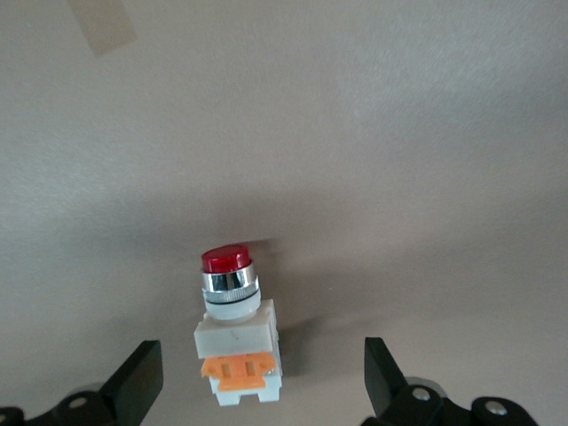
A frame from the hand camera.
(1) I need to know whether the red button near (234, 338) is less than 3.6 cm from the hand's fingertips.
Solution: yes
